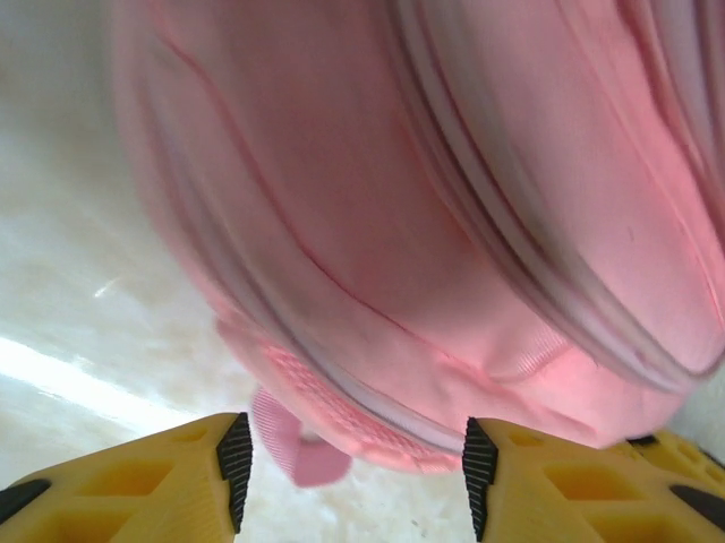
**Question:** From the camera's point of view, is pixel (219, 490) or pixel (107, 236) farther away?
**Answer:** pixel (107, 236)

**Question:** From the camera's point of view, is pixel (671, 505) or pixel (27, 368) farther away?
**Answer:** pixel (27, 368)

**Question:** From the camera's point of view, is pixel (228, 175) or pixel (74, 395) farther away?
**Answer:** pixel (74, 395)

